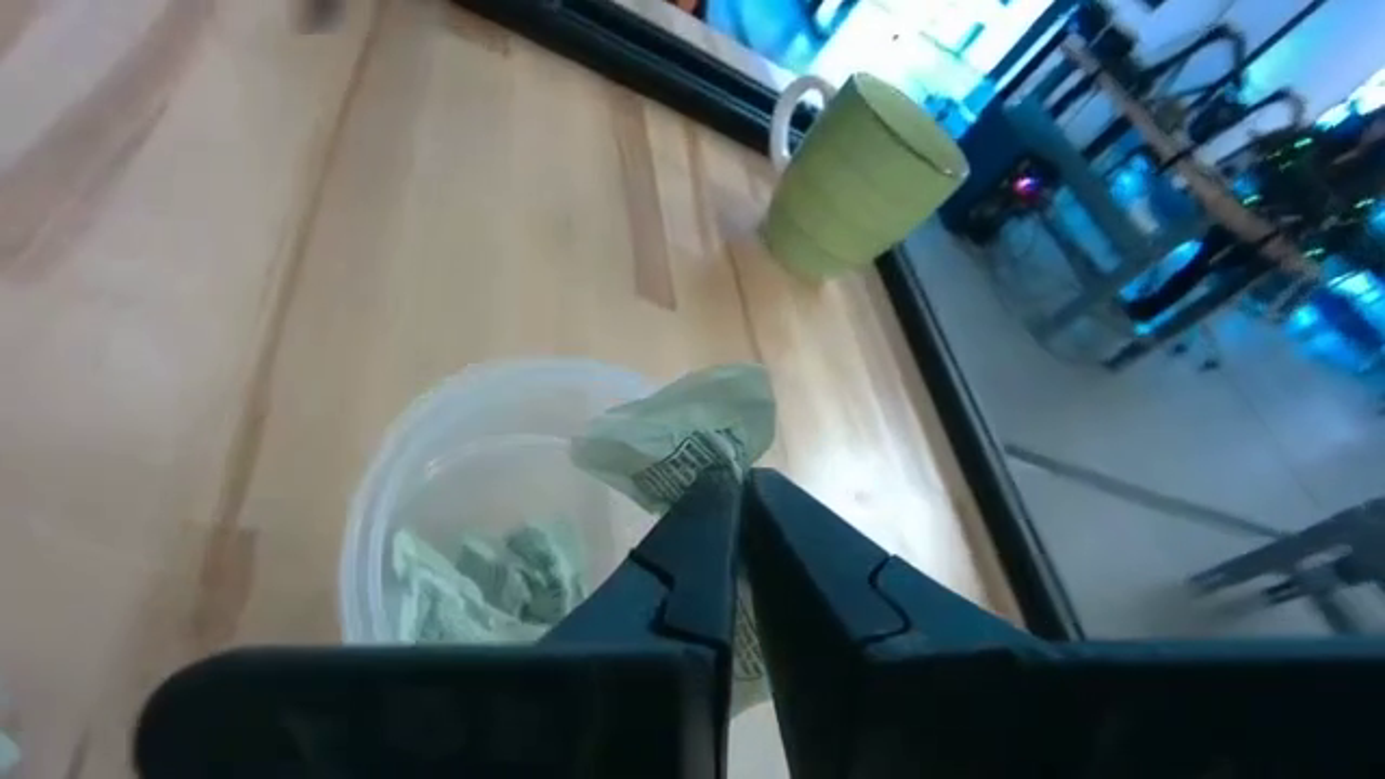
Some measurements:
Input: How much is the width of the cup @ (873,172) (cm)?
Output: 11.6cm
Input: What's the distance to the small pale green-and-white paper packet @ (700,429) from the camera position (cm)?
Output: 12.5cm
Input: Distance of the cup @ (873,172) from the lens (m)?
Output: 0.374m
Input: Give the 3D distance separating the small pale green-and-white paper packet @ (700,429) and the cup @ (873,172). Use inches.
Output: 11.6in
